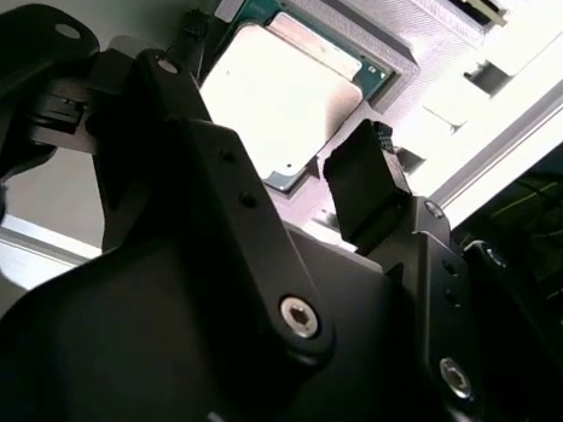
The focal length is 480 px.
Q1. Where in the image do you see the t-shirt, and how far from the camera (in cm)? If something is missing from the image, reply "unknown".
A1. unknown

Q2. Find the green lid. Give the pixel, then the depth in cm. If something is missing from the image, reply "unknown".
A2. unknown

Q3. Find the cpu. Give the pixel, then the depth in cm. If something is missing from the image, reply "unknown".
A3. <283, 96>, 14.3 cm

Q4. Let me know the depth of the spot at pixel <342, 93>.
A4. 14.4 cm

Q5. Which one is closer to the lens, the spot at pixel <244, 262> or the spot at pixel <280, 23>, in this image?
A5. The spot at pixel <244, 262>

